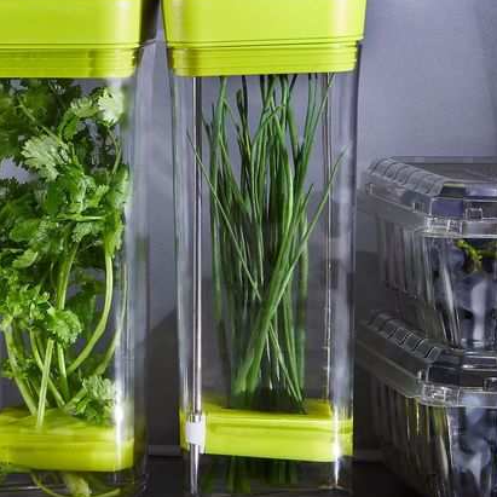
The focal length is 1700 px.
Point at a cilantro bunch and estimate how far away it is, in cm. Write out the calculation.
Position in the image: (56, 240)
Endpoints: (48, 80), (65, 411)
Apparent size = √((65 - 48)² + (411 - 80)²) = 331 px
Real size ≈ 16.6 cm
Distance = focal length · real size / apparent size = 1700 · 16.6 / 331 = 85.3 cm
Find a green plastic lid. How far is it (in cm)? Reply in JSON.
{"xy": [55, 33], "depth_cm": 82.5}
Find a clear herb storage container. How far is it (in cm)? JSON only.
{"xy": [264, 244], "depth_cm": 84.0}
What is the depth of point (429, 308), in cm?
86.4
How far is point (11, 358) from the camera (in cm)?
87.0
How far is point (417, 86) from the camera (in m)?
0.965
